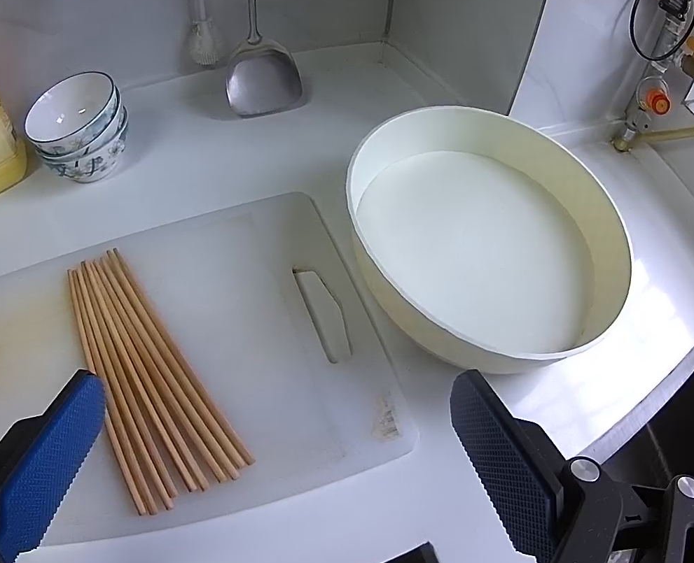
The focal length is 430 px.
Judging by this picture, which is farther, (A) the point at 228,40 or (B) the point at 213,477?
(A) the point at 228,40

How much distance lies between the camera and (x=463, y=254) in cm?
39.5

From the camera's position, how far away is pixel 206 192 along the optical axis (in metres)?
0.437

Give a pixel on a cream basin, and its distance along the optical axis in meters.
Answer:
[487,250], 0.402 meters

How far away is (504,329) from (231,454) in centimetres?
24.5

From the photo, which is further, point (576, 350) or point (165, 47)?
point (165, 47)

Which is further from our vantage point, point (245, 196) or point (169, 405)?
point (245, 196)

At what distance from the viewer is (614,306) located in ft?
1.100

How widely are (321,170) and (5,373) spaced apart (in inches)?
15.33

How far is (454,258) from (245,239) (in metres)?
0.197

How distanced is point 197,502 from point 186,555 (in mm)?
43

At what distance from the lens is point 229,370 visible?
32.5cm

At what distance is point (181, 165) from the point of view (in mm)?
457

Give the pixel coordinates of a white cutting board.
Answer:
(248,293)

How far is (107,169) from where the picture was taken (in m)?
0.424

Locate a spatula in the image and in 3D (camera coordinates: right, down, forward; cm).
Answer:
[260,68], at (-9.7, -25.5, 46.2)

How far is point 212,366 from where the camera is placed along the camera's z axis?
0.325m

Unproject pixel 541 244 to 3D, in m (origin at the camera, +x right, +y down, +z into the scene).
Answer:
(0.204, -0.036, 0.415)

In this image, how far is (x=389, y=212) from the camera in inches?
16.28

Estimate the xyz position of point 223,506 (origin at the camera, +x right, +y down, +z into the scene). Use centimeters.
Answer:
(-8.3, 16.3, 26.9)
